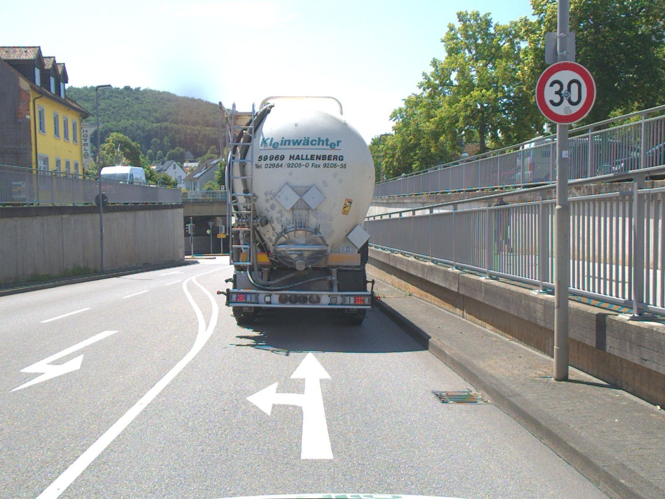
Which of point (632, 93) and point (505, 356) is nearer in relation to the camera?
point (505, 356)

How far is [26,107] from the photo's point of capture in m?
43.8

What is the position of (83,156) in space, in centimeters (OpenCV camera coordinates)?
(-2075, -734, 5538)

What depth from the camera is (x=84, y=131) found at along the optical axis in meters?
55.2

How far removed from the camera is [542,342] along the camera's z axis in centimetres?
869

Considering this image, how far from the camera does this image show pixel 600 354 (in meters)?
6.98

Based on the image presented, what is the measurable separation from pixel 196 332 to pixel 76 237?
62.3 feet

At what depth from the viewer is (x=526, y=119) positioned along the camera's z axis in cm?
3321

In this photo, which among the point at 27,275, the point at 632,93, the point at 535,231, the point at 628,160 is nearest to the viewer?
the point at 535,231

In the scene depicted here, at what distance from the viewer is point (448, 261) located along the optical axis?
1427cm

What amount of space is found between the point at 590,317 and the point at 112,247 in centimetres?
3019

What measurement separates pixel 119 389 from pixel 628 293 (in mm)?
5211

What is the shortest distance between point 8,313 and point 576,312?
1195cm

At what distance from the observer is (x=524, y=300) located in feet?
29.7

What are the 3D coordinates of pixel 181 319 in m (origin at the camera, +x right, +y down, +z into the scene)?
(-3.07, 1.35, 13.59)

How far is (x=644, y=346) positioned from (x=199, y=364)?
5.20 meters

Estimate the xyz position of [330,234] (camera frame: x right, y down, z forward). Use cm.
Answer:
(-4, -22, 1067)

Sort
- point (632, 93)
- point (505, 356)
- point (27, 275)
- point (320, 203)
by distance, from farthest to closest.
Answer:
point (27, 275), point (632, 93), point (320, 203), point (505, 356)

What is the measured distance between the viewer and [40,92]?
4394cm

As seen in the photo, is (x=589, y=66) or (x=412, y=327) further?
(x=412, y=327)

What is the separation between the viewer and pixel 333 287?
11005mm

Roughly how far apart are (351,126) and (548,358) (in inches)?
194

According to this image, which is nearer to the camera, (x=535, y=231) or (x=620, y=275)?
(x=620, y=275)
